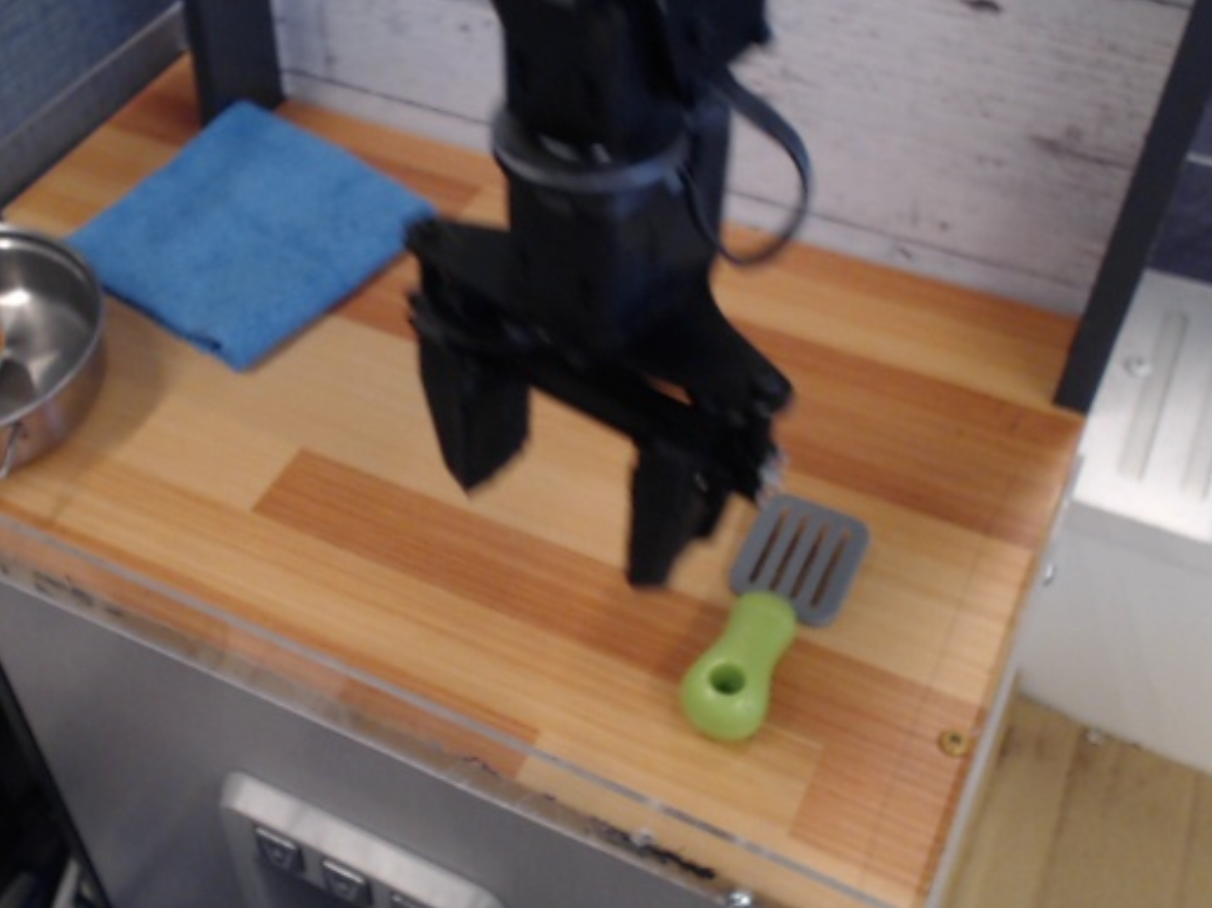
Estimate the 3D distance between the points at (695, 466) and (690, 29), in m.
0.093
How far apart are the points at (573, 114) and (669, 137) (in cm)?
2.2
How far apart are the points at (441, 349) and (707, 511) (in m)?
0.075
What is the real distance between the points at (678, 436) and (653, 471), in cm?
1.1
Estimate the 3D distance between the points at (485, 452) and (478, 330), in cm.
4.1
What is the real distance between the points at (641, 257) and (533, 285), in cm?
2.5
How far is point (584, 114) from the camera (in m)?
0.272
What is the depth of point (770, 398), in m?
0.292
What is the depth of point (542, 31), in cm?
26.8
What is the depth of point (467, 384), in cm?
34.6
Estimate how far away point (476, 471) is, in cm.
36.7
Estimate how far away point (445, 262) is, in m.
0.331
